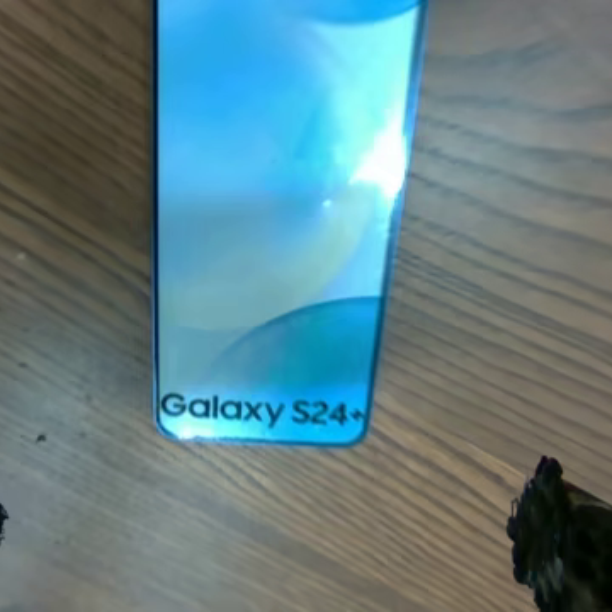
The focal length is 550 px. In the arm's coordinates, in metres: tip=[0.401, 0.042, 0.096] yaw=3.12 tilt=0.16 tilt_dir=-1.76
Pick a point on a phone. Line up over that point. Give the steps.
Phone: at (289, 73)
Going straight down, the gripper lands at: (257, 329)
Error right in the image: about 0.008 m
Error up in the image: about 0.077 m
Image right, in the arm's axes = (cos(yaw), sin(yaw)) = (cos(3.12), sin(3.12)) = (-1.000, 0.022)
Image up, in the arm's axes = (-sin(yaw), cos(yaw)) = (-0.022, -1.000)
Move = error right * image right + error up * image up = 0.008 * (-1.000, 0.022) + 0.077 * (-0.022, -1.000) = (-0.010, -0.077) m
New position = tip + move = (0.401, 0.042) + (-0.010, -0.077) = (0.391, -0.035) m
Length of the move = sqrt((-0.010)^2 + (-0.077)^2) = 0.078 m
Lined up before moving (within 0.02 m)? 0.078 >= 0.02, so no
